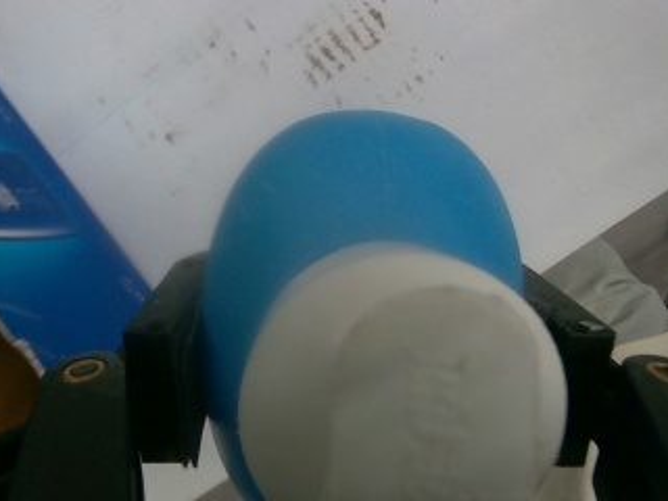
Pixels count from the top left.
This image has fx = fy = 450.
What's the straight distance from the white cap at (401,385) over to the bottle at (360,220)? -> 2.7 cm
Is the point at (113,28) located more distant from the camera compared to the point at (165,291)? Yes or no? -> yes
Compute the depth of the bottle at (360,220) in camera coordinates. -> 7.5 cm
